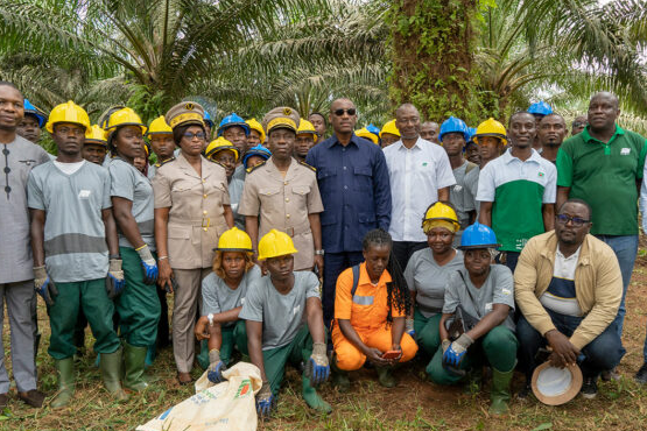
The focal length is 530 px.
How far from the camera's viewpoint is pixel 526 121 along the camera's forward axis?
13.7 feet

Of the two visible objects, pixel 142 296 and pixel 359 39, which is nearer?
pixel 142 296

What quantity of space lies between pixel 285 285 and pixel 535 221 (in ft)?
6.70

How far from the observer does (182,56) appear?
29.4 ft

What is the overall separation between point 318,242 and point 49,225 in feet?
6.56

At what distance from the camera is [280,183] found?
433 cm

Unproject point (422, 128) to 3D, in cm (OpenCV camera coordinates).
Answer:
(106, -92, 562)

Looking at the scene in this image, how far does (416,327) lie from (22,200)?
308 centimetres

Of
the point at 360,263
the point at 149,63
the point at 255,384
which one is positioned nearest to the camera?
the point at 255,384

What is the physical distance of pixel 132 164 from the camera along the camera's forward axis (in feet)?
14.7

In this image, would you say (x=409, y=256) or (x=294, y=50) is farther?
(x=294, y=50)

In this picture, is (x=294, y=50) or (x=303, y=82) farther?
(x=303, y=82)

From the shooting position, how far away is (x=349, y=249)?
14.5ft

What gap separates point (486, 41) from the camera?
11.9m

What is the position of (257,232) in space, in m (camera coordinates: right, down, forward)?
(-0.55, 0.14, 4.44)

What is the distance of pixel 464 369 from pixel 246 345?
65.4 inches

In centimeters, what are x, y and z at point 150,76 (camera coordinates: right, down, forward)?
(-300, -243, 946)

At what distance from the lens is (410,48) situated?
6120 mm

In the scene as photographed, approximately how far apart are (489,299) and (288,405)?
165cm

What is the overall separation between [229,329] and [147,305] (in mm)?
653

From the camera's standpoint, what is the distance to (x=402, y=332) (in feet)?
13.4

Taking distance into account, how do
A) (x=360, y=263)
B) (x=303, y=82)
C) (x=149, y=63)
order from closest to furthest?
(x=360, y=263) < (x=149, y=63) < (x=303, y=82)

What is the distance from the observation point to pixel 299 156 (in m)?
5.74
